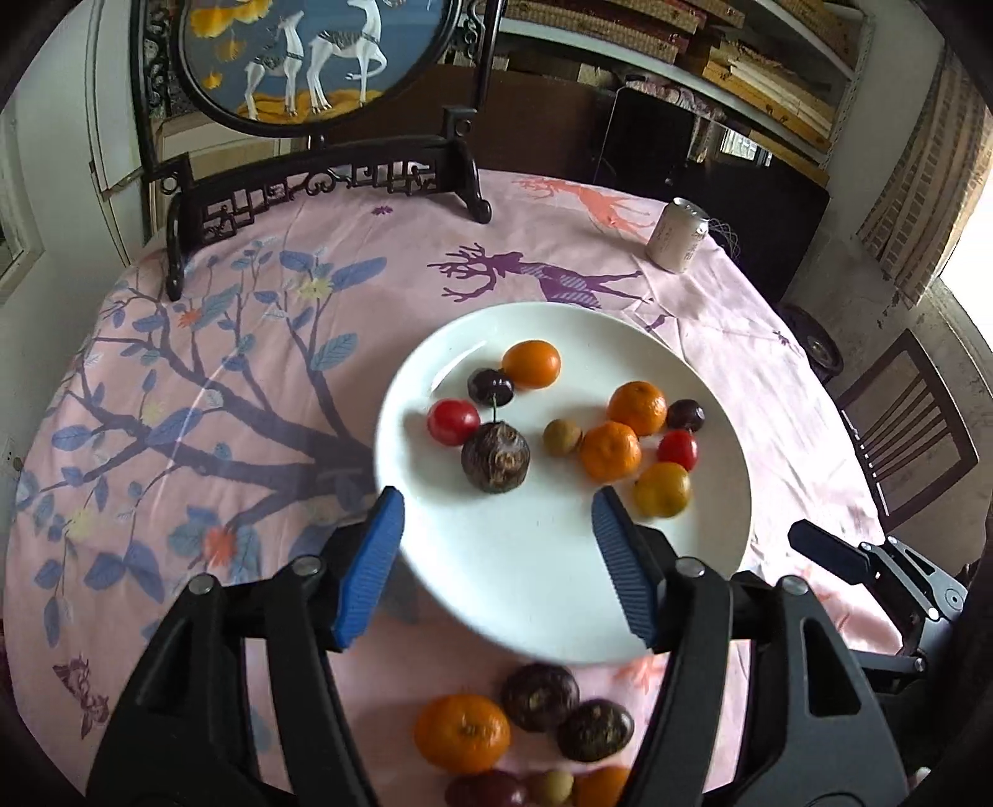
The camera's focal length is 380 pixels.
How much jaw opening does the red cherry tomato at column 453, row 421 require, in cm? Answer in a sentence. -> The span of the red cherry tomato at column 453, row 421 from edge to edge is 3.1 centimetres.
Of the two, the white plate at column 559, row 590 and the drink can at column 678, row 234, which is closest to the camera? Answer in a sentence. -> Comparing how far the white plate at column 559, row 590 and the drink can at column 678, row 234 are from the camera, the nearer is the white plate.
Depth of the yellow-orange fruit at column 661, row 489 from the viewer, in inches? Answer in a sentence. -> The yellow-orange fruit at column 661, row 489 is at a depth of 8.4 inches.
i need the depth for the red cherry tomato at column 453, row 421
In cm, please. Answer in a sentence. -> The camera is separated from the red cherry tomato at column 453, row 421 by 21.7 centimetres.
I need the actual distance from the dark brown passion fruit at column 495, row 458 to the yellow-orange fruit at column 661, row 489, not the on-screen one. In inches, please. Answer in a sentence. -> Between the dark brown passion fruit at column 495, row 458 and the yellow-orange fruit at column 661, row 489, the distance is 4.1 inches.
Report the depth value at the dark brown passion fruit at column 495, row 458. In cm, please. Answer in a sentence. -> The depth of the dark brown passion fruit at column 495, row 458 is 20.4 centimetres.
